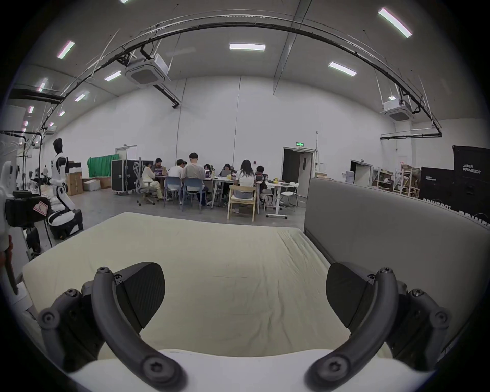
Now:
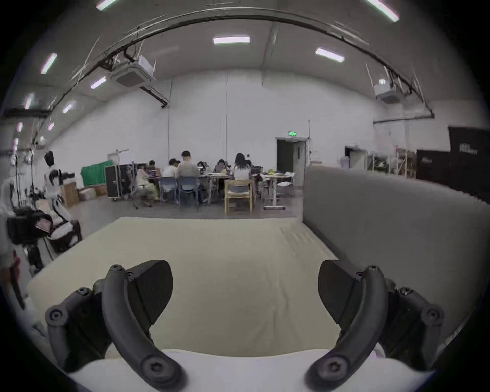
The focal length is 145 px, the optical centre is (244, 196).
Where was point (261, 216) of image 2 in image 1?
[263, 224]
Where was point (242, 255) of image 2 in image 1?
[242, 260]
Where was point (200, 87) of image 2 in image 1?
[212, 91]
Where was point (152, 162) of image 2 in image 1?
[159, 160]
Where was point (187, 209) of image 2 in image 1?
[190, 210]
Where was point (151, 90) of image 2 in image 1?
[164, 89]
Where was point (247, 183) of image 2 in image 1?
[251, 189]
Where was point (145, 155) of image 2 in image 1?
[152, 152]
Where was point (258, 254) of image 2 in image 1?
[257, 260]
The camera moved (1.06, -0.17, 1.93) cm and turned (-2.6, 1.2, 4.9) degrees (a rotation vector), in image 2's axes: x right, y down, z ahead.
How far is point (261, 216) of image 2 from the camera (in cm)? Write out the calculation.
Match in image 1: (263, 224)
Lens distortion: small
Corrected for the turn = (263, 224) rotated by (2.6, -1.2, -4.9) degrees = (262, 216)
Shift in x = 262 − 261 = 1 px, too small to triangulate
Estimated depth ≈ 284.7 cm
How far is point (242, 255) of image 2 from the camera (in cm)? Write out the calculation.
Match in image 1: (242, 260)
Lens distortion: small
Corrected for the turn = (242, 260) rotated by (2.6, -1.2, -4.9) degrees = (244, 252)
Shift in y = 252 − 255 = -3 px, too small to triangulate
Estimated depth ≈ 81.1 cm
